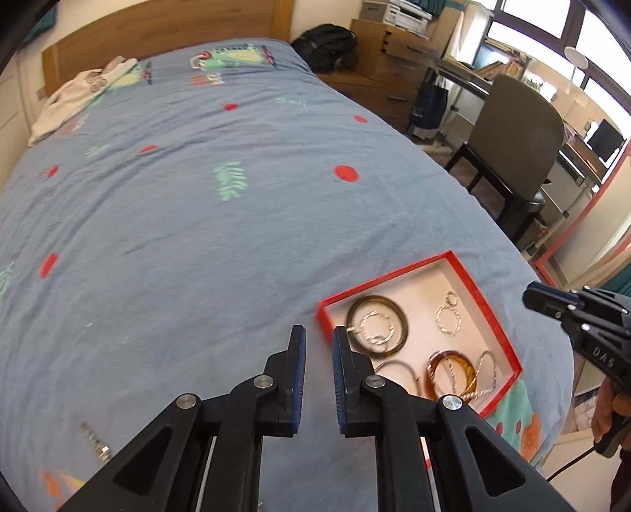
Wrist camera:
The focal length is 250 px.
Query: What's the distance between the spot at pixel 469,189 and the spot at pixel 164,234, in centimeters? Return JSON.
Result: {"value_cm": 168.2}
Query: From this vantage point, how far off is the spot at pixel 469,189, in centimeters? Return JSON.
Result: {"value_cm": 138.2}
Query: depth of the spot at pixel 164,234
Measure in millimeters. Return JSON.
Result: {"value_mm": 294}
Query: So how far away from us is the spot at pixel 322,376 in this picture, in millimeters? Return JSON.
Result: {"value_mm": 226}
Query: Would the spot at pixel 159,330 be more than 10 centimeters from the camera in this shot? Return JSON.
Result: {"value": true}
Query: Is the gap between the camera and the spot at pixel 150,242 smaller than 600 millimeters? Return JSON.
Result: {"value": true}
